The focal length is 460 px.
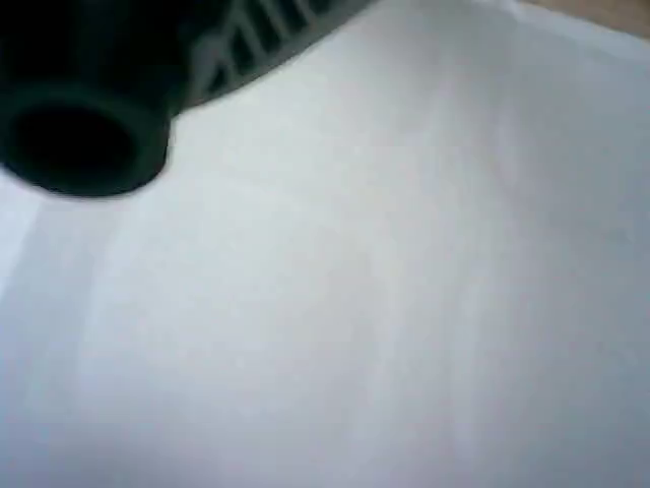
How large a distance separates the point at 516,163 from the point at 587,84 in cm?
3.8

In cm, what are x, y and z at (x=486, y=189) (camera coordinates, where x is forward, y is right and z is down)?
(19.8, 7.2, -2.0)

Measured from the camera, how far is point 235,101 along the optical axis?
0.186 metres

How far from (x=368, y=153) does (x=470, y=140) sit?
42 mm

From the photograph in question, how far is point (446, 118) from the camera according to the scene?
18.6 centimetres

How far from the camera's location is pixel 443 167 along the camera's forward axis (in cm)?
19.4

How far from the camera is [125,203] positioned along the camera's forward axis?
0.207 metres

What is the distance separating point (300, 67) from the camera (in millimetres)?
180

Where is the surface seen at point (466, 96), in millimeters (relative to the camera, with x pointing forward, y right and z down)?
(182, 58, -55)

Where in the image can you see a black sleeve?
(81,141)

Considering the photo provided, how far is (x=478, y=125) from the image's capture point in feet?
0.611

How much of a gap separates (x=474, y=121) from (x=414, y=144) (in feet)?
0.082

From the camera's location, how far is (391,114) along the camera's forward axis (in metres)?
0.186

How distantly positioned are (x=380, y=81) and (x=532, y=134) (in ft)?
0.215

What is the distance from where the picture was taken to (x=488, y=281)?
216 millimetres
